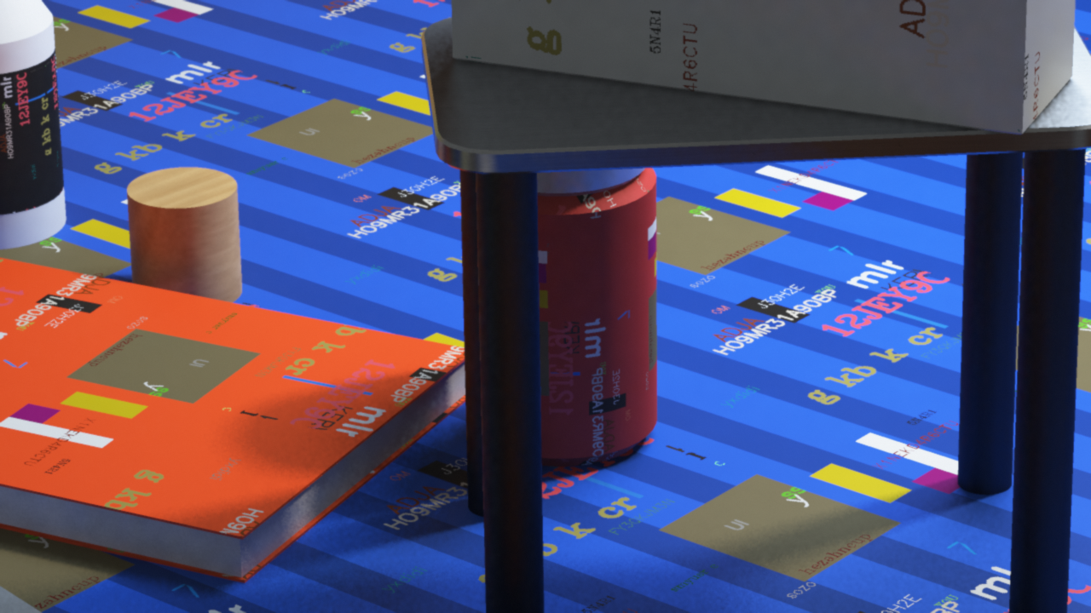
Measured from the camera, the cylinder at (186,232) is 1.6 meters away.
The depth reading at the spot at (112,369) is 1.5 meters.
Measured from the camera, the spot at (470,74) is 1.4 meters away.
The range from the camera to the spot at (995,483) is 1.5 meters.
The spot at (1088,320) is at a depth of 1.6 meters.
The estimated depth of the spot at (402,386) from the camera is 1.5 meters.
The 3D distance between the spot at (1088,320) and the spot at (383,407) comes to 0.3 meters.
